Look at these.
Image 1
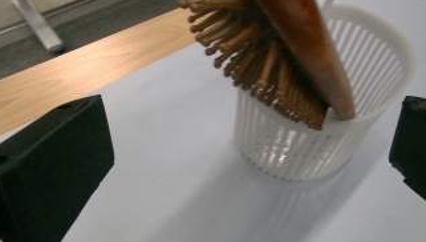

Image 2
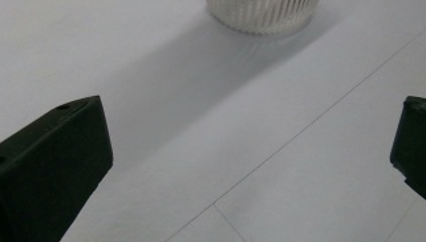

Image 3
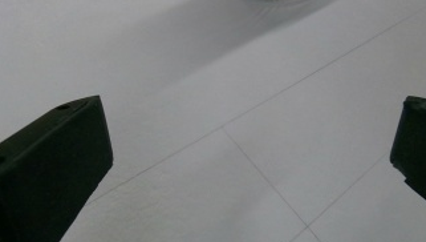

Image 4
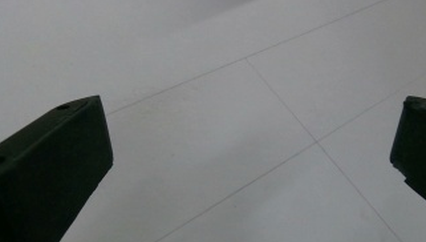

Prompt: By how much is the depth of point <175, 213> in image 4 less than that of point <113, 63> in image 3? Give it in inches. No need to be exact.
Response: 3 in.

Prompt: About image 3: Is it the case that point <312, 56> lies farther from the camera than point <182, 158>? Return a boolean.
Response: True

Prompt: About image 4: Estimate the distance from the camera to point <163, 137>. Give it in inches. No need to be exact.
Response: Around 8 in.

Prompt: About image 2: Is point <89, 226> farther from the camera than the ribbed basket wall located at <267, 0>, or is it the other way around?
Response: The ribbed basket wall located at <267, 0>.

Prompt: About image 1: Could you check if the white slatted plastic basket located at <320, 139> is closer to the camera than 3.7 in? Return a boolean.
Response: False

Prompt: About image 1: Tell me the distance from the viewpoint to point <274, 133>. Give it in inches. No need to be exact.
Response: Around 8 in.

